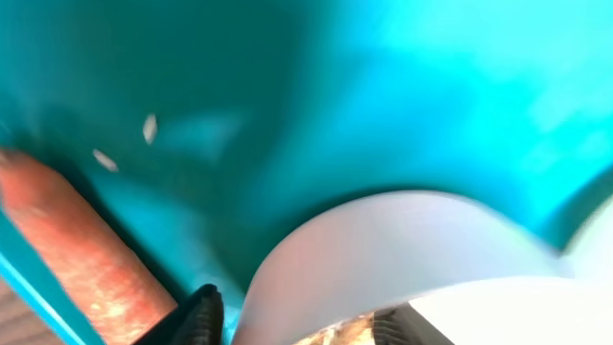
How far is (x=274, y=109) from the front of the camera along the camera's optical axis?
0.303ft

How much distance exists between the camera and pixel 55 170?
0.310 ft

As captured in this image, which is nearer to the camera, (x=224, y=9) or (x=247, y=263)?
(x=224, y=9)

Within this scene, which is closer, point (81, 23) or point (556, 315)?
point (81, 23)

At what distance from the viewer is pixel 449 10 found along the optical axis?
0.08 metres

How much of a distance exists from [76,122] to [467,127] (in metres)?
0.11

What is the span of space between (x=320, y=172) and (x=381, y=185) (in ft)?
0.07

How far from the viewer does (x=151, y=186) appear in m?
0.10

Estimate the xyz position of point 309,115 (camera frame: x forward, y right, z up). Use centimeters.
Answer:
(9.4, 0.1, 1.5)

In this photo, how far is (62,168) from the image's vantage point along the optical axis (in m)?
0.10

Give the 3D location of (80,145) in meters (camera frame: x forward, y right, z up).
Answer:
(0.092, -0.060, 0.007)

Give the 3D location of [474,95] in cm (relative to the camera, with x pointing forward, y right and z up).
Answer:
(9.6, 4.6, 2.1)

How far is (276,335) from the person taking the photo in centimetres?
7.3

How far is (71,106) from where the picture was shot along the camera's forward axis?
0.09m

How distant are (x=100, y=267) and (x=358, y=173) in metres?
0.08

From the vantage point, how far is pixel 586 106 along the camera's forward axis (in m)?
0.10

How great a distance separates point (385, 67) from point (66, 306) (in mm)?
117

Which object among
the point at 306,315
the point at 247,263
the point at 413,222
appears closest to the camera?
the point at 306,315

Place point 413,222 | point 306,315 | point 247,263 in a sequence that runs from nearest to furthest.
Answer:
point 306,315, point 413,222, point 247,263

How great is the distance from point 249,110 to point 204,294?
47 mm

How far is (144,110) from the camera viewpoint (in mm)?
89

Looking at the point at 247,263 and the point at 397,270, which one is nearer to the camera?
the point at 397,270

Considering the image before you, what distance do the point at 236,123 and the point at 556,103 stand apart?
9.0 cm
